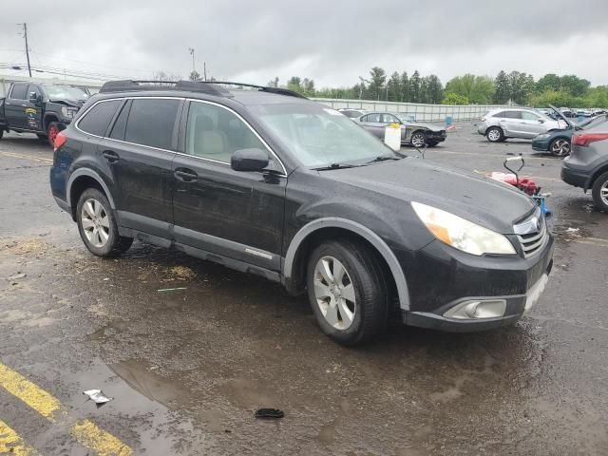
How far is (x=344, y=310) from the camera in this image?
365cm

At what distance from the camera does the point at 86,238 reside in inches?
225

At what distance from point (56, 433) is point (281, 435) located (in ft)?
3.89

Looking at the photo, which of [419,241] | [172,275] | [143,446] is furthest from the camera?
[172,275]

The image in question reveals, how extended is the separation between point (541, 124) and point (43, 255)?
23.2 m

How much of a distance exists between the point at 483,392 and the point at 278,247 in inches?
67.8

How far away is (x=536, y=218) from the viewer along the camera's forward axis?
3828mm

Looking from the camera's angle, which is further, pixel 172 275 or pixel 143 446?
pixel 172 275

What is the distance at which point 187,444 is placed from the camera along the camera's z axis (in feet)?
8.90

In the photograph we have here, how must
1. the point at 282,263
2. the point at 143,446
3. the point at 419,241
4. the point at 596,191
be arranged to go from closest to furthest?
the point at 143,446 → the point at 419,241 → the point at 282,263 → the point at 596,191

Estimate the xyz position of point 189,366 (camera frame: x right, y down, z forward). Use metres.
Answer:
(-0.76, 0.92, 3.50)

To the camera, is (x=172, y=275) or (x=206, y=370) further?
(x=172, y=275)

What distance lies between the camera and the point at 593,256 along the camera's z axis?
19.7 ft

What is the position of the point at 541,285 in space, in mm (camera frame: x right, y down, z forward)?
(1670, 403, 3695)

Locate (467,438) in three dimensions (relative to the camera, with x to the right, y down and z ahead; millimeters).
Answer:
(872, 1120, 2803)

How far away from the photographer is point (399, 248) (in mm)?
3340

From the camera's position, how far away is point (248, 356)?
3623mm

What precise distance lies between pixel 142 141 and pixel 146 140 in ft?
0.18

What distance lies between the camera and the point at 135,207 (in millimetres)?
5031

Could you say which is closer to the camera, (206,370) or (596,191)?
(206,370)

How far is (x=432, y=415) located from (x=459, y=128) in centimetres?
4093

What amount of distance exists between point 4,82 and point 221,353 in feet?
92.5

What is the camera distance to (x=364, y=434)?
282 cm
